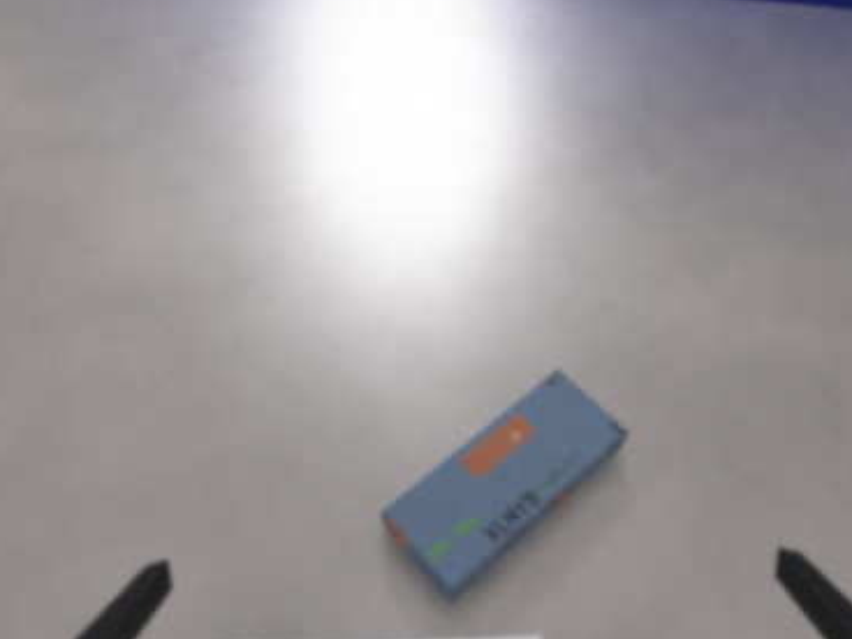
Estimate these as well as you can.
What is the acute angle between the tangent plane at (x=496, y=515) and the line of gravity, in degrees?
90 deg
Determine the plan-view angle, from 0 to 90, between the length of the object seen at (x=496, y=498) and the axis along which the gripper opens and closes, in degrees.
41 deg
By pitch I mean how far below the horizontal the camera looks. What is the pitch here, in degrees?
54 deg
